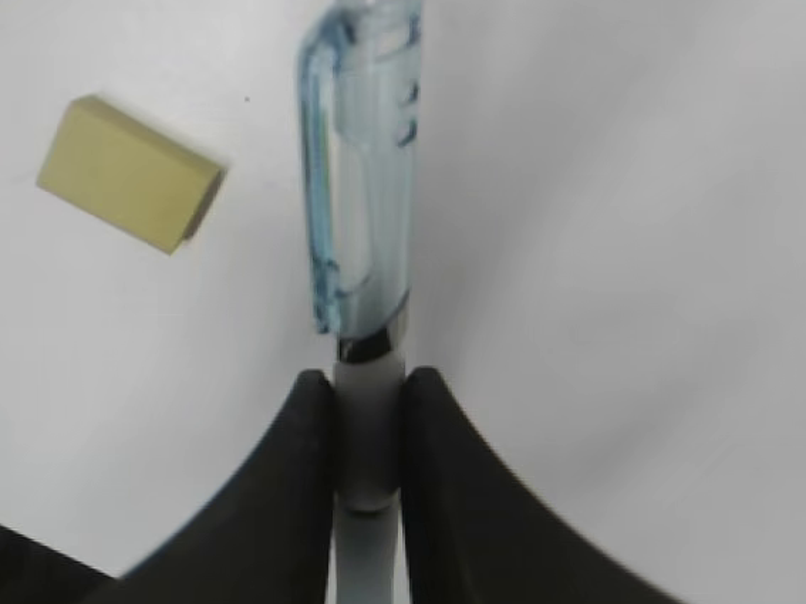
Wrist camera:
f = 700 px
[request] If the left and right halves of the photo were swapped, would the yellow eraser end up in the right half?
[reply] Yes
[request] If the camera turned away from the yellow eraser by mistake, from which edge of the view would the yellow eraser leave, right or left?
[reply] Left
